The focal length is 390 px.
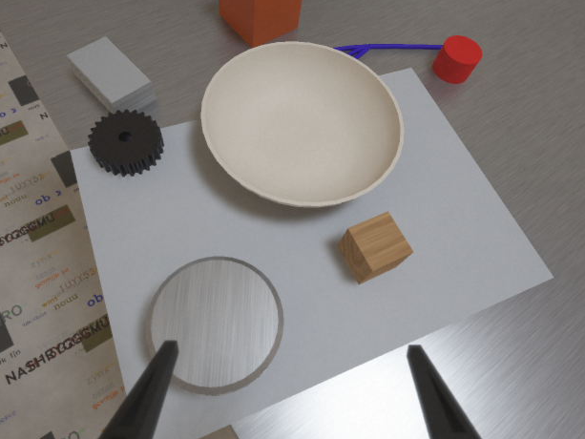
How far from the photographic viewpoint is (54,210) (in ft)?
3.492

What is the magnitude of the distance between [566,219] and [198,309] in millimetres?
322

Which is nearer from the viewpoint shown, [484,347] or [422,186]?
[484,347]

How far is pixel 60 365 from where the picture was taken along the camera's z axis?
2.983 ft

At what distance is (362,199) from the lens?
33.2 centimetres

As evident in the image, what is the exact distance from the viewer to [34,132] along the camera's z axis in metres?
1.157

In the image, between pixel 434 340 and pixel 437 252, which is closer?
pixel 434 340

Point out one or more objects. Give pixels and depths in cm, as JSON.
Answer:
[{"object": "cylinder", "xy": [456, 59], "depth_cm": 38.1}, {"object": "gear", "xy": [126, 142], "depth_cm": 31.0}, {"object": "bowl", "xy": [302, 124], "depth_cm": 35.2}, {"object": "block", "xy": [373, 247], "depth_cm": 27.6}, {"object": "can", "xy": [217, 324], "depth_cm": 24.1}]

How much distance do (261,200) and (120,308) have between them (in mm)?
130

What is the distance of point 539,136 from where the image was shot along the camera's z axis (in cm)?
38.7

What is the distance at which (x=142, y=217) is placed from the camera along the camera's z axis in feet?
0.990

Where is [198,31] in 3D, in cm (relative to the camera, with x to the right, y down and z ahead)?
(-9.4, -18.7, 39.2)

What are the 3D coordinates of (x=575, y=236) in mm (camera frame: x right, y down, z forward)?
(245, 14, 343)

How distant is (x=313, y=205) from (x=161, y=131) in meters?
0.154

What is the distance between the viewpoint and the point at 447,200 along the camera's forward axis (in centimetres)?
34.2

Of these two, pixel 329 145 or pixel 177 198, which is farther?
pixel 329 145

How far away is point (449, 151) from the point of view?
14.37 inches

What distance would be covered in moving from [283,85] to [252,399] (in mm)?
261
